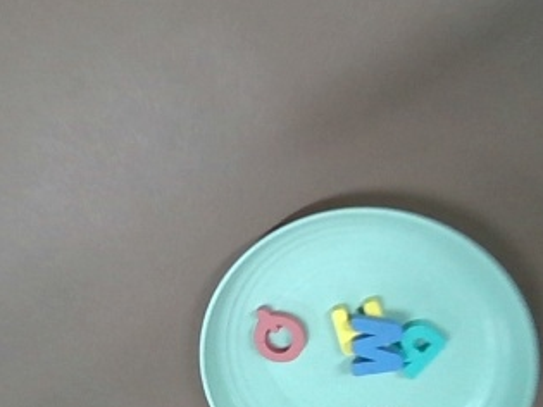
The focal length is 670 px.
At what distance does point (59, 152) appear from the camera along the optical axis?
418mm

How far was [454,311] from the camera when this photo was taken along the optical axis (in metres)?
0.419

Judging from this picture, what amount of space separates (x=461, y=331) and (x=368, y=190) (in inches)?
4.11

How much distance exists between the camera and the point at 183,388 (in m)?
0.454

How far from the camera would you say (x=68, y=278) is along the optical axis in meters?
0.440

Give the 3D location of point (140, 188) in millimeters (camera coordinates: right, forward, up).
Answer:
(-84, 421, 9)

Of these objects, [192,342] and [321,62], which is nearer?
[321,62]

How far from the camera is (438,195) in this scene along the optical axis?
409 mm

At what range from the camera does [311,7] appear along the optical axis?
38.7 cm

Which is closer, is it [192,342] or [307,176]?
[307,176]

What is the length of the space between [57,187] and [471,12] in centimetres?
27.1

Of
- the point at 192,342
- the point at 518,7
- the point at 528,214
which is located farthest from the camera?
the point at 192,342

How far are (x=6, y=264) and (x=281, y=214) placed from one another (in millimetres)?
191

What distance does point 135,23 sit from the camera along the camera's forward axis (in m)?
0.395

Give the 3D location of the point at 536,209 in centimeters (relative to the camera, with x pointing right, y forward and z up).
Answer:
(15.4, 40.6, -0.3)

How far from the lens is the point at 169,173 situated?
417 millimetres

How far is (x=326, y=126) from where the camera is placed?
0.403 meters

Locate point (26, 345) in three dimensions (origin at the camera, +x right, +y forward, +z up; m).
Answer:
(-0.171, 0.455, -0.100)

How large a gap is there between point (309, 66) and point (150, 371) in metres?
0.229

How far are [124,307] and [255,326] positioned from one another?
8.9 centimetres

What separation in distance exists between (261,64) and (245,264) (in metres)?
0.121

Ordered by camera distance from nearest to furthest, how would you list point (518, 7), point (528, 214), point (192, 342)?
point (518, 7) → point (528, 214) → point (192, 342)
